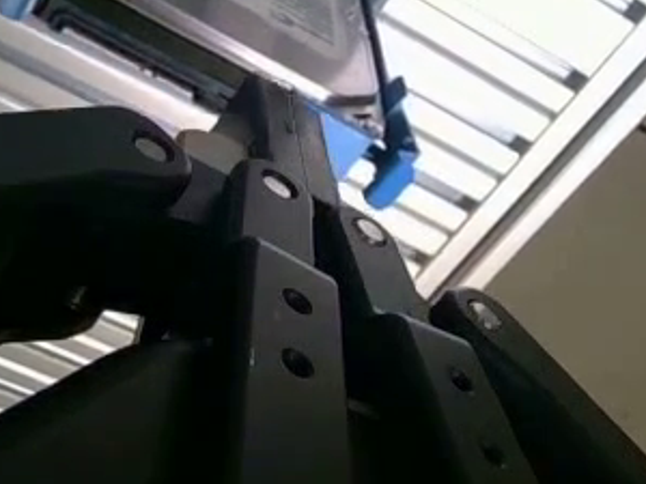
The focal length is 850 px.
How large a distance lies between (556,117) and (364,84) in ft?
0.64

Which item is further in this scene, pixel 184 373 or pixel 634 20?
pixel 634 20

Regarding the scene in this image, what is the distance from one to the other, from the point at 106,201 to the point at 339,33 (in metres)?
0.17

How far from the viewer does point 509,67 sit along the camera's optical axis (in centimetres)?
39.0

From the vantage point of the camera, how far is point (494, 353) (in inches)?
4.40

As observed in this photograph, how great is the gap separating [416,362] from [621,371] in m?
1.74

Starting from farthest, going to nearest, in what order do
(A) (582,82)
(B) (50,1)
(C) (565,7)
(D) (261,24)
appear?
1. (A) (582,82)
2. (C) (565,7)
3. (D) (261,24)
4. (B) (50,1)

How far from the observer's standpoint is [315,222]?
127 millimetres

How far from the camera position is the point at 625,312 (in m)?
1.63

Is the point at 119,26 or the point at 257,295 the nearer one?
the point at 257,295

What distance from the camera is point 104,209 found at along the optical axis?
101mm

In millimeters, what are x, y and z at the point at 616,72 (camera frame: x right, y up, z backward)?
(134, 78, -395)

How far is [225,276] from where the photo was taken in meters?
0.10

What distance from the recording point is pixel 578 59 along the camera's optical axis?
390mm

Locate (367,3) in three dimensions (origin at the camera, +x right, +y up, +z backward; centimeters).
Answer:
(1.6, 8.5, -29.9)

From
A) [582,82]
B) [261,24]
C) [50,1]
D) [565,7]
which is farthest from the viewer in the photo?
[582,82]

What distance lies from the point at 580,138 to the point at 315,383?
364 millimetres

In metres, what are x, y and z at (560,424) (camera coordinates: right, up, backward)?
(0.027, -0.021, -0.105)

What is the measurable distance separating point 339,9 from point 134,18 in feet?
0.30

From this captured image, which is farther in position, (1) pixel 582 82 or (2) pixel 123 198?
(1) pixel 582 82

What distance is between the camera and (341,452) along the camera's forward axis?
0.247 ft

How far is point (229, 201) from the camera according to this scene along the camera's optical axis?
0.373 ft

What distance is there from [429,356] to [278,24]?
15.9cm
